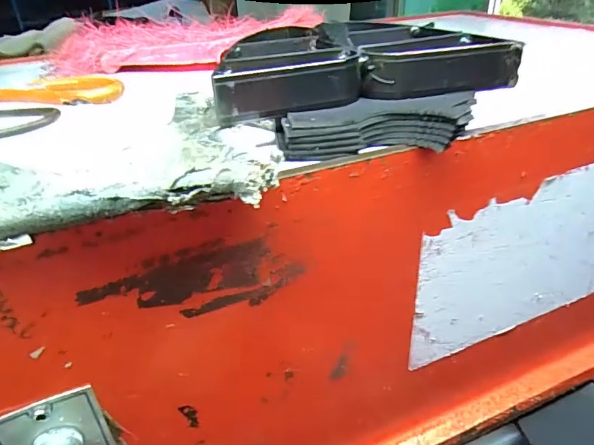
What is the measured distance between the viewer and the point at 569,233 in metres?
0.41

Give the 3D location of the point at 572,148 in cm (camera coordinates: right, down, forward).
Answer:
(22.3, -6.0, 35.6)

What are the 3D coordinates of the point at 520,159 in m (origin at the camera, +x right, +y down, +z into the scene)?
(0.171, -0.049, 0.337)

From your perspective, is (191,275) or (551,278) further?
(551,278)

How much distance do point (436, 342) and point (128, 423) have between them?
0.884ft

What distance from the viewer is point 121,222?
0.756 ft

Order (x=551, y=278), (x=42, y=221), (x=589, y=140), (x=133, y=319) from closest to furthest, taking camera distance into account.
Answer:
(x=42, y=221)
(x=133, y=319)
(x=589, y=140)
(x=551, y=278)

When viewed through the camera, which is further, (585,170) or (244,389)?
(585,170)

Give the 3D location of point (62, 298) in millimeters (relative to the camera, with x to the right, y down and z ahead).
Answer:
(-127, 41, 239)

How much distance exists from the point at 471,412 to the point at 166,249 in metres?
0.40

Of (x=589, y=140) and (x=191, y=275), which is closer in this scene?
(x=191, y=275)

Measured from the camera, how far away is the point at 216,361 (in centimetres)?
31.0

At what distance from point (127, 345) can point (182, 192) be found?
0.11 m

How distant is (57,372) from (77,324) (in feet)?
0.12

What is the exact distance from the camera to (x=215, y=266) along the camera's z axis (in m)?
0.27

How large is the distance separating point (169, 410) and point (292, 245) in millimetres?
148

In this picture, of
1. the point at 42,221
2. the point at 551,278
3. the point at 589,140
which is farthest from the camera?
the point at 551,278

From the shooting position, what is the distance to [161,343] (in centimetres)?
28.2

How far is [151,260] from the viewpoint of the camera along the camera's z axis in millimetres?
252

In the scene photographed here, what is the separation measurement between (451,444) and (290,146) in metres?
0.37

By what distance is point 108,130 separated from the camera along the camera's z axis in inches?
11.26

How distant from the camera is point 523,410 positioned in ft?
1.65

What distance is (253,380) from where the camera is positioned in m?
0.33
